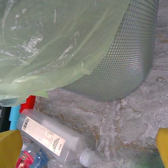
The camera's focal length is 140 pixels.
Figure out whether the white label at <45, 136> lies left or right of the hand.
left

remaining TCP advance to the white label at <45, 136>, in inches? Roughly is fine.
6 in.

